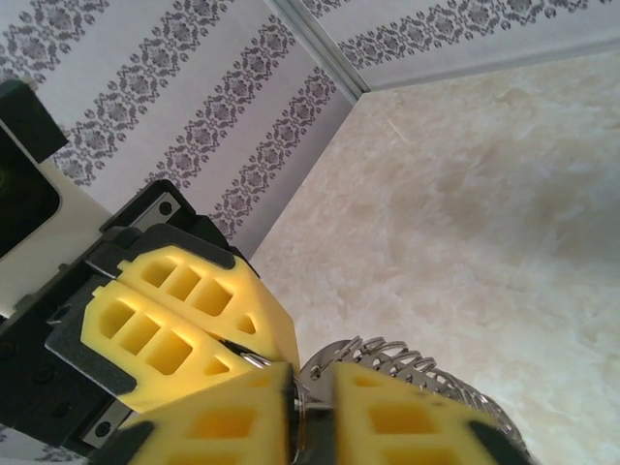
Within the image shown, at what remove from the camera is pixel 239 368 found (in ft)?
0.319

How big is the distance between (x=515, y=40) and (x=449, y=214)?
0.289m

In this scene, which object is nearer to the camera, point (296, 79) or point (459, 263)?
point (459, 263)

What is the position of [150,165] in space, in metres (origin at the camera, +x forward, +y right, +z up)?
(0.681, -0.287, 0.128)

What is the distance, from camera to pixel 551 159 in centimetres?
41.1

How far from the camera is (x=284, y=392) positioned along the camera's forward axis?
0.078m

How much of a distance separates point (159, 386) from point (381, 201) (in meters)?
0.506

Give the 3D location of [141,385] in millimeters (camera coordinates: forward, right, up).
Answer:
(98, -43, -38)

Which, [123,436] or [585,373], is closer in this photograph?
[123,436]

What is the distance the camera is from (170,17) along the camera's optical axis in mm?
650

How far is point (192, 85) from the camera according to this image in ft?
2.268

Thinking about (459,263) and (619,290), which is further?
(459,263)

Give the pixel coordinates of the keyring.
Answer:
(387,360)

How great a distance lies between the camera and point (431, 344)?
1.282ft

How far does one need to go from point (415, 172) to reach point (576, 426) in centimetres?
36.7

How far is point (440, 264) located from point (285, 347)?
0.366 meters

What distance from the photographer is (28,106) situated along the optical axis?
0.374 feet

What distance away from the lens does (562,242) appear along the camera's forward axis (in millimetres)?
355
